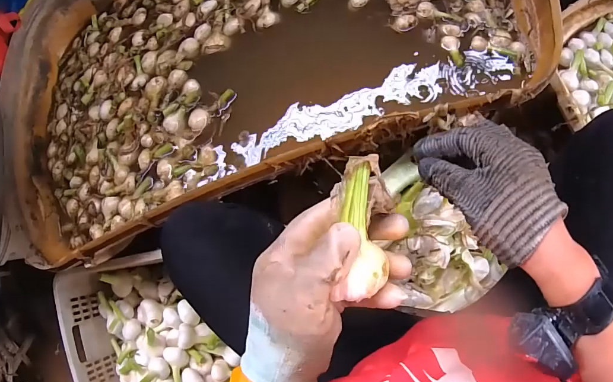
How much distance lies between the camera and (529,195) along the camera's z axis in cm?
21.4

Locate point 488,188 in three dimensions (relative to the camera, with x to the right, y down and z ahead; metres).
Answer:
(0.127, -0.004, 0.237)

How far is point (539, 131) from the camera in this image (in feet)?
2.447

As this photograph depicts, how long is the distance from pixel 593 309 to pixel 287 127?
0.556 metres

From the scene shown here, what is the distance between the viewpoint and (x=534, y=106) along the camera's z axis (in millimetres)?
761

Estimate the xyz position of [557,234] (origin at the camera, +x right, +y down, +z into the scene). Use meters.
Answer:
(0.176, 0.027, 0.214)

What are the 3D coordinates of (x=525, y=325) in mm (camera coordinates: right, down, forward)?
(154, 94, 213)

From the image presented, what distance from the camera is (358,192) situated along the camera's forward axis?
241mm

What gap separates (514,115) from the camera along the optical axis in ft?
2.477

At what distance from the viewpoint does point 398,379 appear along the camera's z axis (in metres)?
0.267

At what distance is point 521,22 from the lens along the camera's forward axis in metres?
0.550

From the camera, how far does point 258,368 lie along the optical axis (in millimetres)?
226

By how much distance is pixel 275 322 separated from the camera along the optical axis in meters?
0.222
